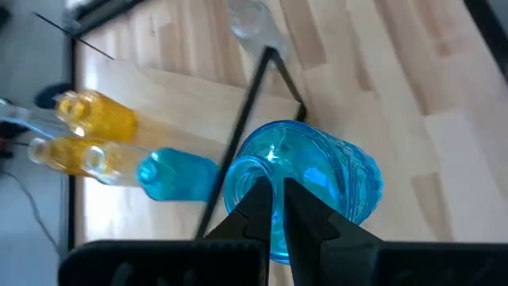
To push the blue vase seen at (175, 174) closer to the yellow vase seen at (98, 118), which way in the camera image should the gripper shove it, right or left?
Answer: left
Which side of the blue vase seen at (175, 174) is the inner side, facing the yellow vase seen at (98, 118), in the image, right or left?
Answer: left
